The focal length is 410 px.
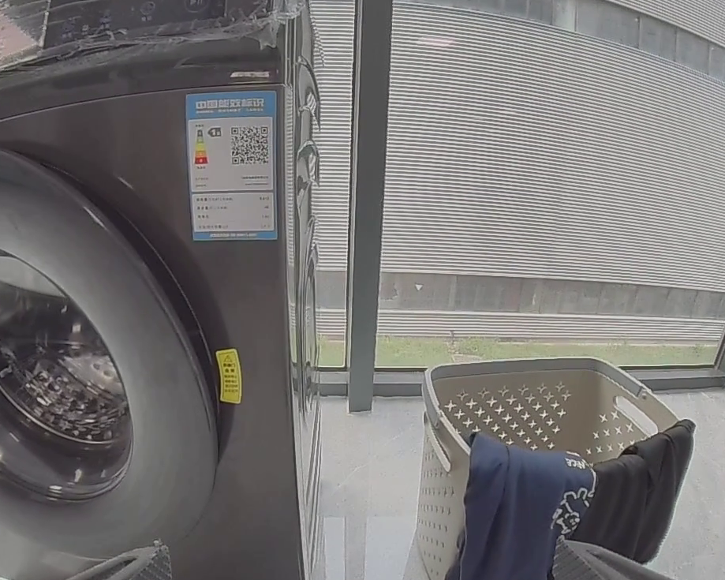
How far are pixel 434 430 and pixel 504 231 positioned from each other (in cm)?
76.6

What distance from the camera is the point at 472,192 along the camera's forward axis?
1106 millimetres

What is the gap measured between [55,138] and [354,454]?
87.6 cm

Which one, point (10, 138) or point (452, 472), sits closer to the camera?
point (10, 138)

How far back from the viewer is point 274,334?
1.100 ft

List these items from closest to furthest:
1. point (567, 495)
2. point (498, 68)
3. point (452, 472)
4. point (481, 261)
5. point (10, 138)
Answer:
point (10, 138) < point (567, 495) < point (452, 472) < point (498, 68) < point (481, 261)

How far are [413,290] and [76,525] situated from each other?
98.4cm

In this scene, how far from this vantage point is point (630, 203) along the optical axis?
1.14 m

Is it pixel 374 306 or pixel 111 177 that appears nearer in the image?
pixel 111 177

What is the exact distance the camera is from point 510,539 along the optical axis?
394 mm

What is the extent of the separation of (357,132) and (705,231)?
1232 millimetres

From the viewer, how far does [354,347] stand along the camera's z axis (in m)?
1.04

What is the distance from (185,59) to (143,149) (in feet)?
0.24

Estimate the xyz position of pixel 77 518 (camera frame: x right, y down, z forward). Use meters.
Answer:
(-0.342, 0.263, 0.378)

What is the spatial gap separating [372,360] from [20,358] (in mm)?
799

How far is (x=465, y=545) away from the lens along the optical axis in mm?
411

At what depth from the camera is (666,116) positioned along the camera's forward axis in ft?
3.46

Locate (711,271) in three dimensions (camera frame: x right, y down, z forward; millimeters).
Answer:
(1262, -103, 1230)

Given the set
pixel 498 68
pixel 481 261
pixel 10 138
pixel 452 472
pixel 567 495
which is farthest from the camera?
pixel 481 261

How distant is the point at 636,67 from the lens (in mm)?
1007

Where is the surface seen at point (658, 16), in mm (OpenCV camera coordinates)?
(872, -842, 955)

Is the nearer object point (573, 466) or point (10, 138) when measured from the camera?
point (10, 138)

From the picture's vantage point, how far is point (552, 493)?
1.337 feet
